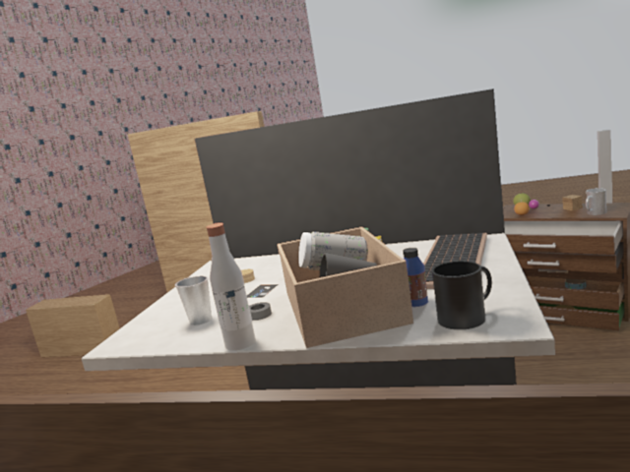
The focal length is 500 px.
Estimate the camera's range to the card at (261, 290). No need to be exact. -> 122cm
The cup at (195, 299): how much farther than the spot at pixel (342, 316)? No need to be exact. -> 17cm
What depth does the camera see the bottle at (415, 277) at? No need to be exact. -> 97cm
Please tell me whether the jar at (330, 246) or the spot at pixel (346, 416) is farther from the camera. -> The jar at (330, 246)
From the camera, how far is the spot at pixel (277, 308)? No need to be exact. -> 110cm
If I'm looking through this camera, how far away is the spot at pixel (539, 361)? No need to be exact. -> 192cm
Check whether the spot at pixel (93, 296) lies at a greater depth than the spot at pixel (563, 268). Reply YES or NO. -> YES
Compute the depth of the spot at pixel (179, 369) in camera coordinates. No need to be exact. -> 235cm
